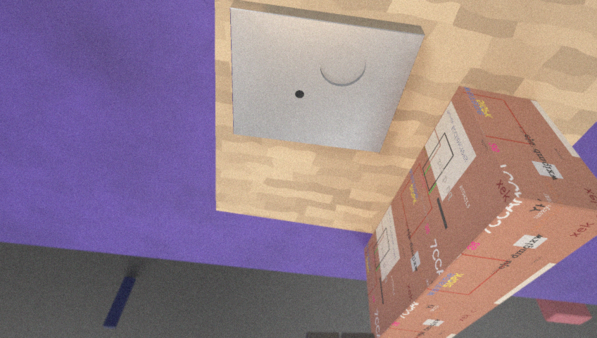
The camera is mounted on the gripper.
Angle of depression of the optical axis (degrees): 45°
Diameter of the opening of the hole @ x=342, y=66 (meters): 0.03 m
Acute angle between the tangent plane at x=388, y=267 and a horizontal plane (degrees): 90°
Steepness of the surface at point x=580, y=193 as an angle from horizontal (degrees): 90°
